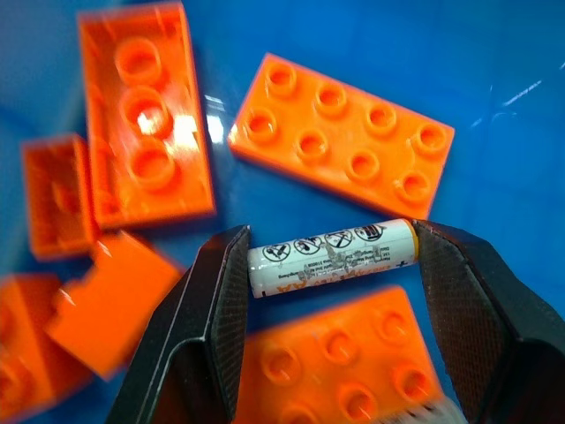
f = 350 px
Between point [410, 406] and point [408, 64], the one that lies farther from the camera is point [408, 64].
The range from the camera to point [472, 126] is 12 centimetres.
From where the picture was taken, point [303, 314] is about 10 centimetres away.
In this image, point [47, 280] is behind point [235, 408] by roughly 2 centimetres.
